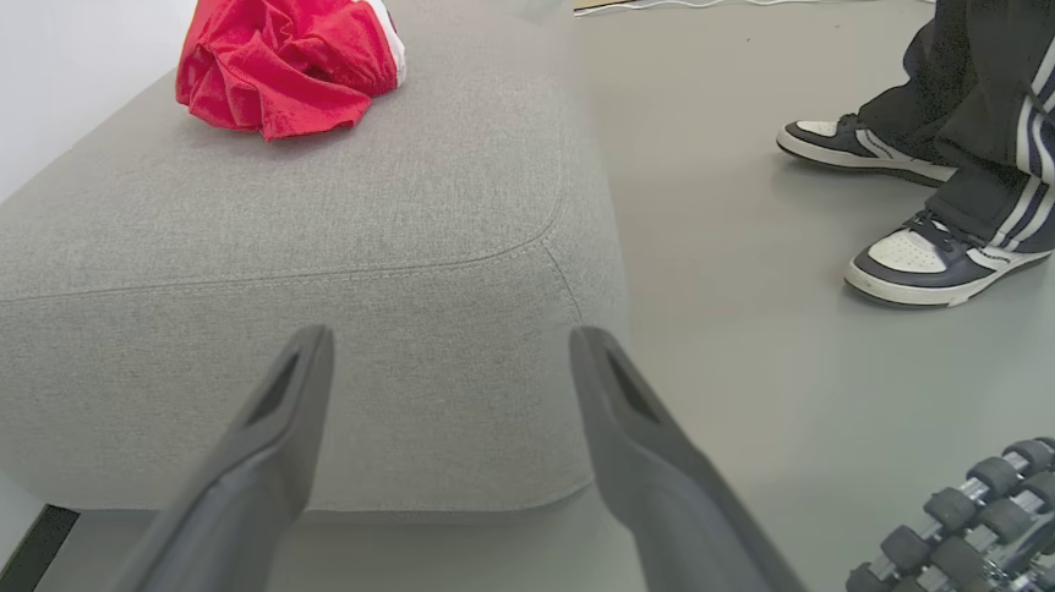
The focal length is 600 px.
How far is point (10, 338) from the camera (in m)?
0.410
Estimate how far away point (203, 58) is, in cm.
44.9
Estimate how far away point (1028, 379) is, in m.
0.580
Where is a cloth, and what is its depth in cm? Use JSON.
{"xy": [293, 54], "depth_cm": 44.7}
